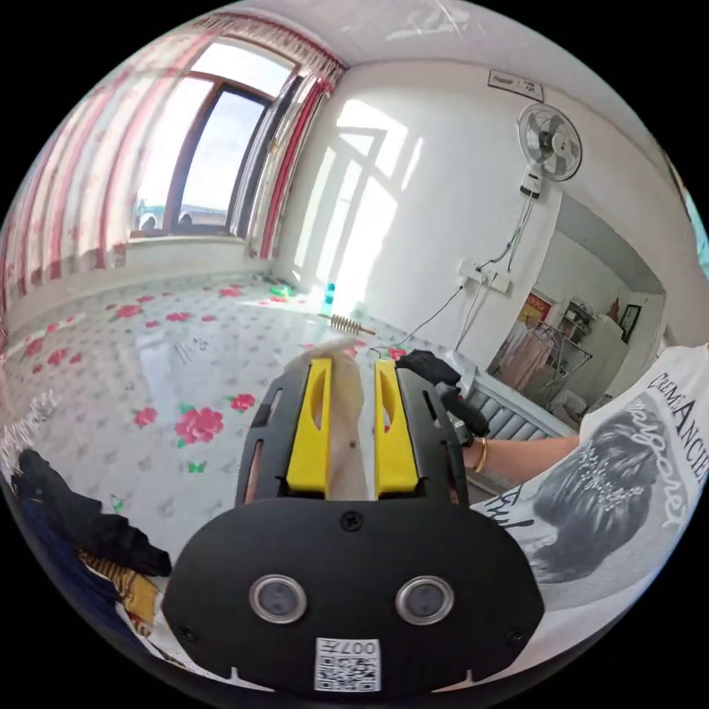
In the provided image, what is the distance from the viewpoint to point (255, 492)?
0.182 ft

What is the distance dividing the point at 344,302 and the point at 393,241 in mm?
659

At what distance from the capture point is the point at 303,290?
1.983m

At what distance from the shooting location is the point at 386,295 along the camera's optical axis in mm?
1569

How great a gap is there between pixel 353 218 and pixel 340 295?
26.58 inches

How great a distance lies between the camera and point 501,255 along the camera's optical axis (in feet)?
3.425

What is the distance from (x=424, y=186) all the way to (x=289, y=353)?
1.466 m

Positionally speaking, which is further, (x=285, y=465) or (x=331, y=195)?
(x=331, y=195)

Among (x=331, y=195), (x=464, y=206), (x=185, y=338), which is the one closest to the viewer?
(x=185, y=338)

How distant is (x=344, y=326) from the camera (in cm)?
146.5

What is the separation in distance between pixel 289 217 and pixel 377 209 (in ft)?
3.292

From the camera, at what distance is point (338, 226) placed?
156.6 cm

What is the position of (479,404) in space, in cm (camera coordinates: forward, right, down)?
(133.2, 89.6, 31.4)

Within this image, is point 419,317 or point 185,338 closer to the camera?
point 185,338

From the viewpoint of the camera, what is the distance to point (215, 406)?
59.0 cm

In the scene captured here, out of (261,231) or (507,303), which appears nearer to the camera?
(507,303)

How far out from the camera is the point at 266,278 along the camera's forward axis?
2.020 metres

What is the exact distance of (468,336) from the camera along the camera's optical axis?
1.349m

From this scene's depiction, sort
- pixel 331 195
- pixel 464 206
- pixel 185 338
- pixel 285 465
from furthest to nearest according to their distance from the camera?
pixel 331 195
pixel 464 206
pixel 185 338
pixel 285 465

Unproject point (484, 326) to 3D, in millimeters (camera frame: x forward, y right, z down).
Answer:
(1265, 891, -242)

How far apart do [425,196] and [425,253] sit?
0.435 metres

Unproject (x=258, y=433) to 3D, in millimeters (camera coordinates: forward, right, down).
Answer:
(73, -38, 28)

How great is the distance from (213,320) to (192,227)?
4.126ft
